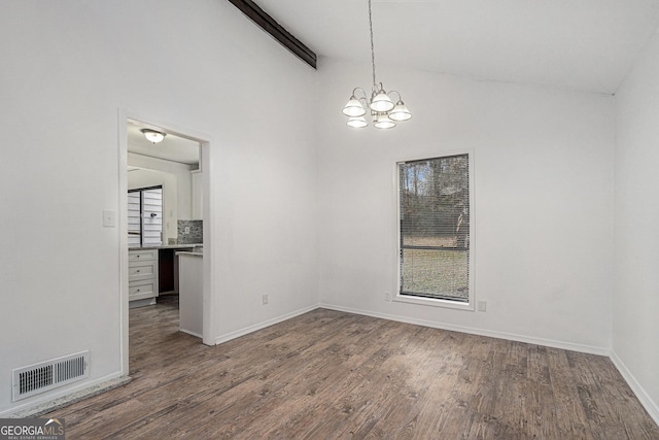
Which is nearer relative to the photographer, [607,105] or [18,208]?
[18,208]

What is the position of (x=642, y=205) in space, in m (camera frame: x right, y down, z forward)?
(2.28, -0.11, 2.48)

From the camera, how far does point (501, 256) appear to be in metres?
3.74

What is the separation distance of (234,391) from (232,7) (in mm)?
3828

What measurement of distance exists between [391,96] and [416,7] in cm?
162

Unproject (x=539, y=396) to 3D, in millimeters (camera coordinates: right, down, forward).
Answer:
(1541, 1295, 2496)

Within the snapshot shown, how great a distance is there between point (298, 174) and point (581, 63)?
327 cm

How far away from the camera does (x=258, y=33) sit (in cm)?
411

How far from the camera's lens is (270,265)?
4.28 metres

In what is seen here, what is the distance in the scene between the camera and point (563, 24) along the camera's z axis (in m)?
2.37

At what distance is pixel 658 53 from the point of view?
2.18 metres

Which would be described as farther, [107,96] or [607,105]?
[607,105]

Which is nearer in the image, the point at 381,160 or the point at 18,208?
the point at 18,208

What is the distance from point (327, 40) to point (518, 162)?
276cm

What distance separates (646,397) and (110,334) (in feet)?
12.9

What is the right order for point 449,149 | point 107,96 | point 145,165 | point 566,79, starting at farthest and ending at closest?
point 145,165
point 449,149
point 566,79
point 107,96

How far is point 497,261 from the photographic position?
3.77 m

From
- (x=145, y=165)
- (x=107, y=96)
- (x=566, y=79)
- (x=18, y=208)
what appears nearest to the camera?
(x=18, y=208)

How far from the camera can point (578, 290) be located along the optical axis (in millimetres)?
3357

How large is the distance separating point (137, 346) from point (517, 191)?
4312 millimetres

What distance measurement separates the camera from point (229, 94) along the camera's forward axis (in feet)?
12.3

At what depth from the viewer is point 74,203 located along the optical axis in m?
2.48

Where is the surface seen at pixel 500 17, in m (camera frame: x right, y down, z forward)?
(1.29, -1.52, 2.54)
